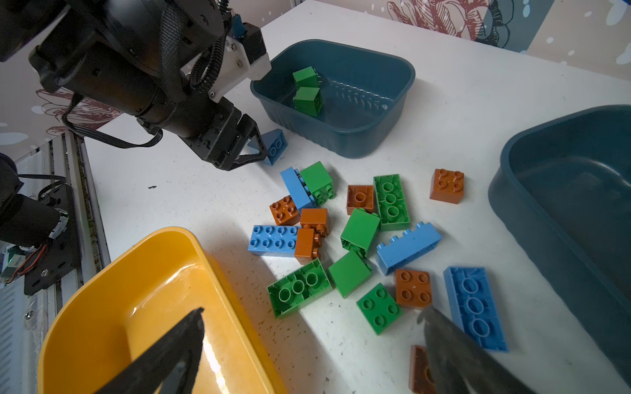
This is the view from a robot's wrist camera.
After flipping this image so left swaps with right, is the single brown brick at (x=447, y=186) on the right or left?
1: right
2: left
Answer:
2: left
In a mirrored copy of the camera image, which side of the single brown brick at (x=447, y=186) would the blue sloped brick at (x=276, y=146) appear on: right or left?
1: right
2: left
Answer:
1: right
